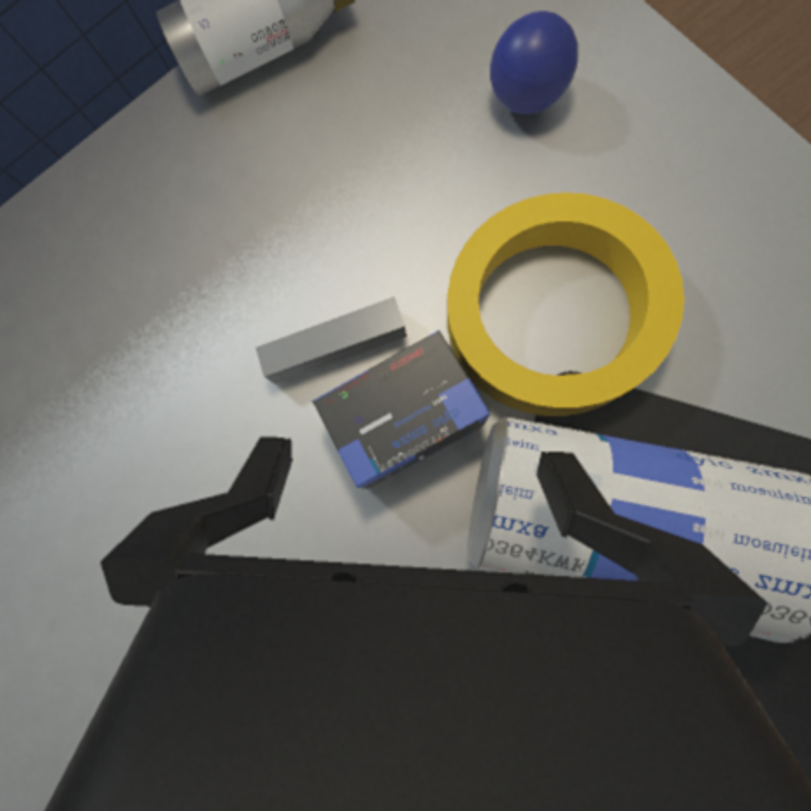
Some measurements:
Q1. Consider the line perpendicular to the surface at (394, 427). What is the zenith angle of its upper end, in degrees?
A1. 0°

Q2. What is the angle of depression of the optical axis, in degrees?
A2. 79°

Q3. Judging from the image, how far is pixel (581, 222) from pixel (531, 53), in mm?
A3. 85mm

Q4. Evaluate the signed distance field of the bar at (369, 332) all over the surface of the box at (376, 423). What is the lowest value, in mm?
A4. 16mm

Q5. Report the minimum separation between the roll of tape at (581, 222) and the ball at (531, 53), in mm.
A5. 53mm

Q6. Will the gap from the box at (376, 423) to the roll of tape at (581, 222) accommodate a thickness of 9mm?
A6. no

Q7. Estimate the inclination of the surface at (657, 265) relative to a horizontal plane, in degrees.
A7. 0°

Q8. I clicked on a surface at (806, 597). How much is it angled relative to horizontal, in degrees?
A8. 24°

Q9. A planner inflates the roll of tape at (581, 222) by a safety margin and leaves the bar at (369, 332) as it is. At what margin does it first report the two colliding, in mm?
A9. 21mm

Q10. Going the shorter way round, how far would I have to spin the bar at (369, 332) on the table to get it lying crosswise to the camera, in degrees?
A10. 19°

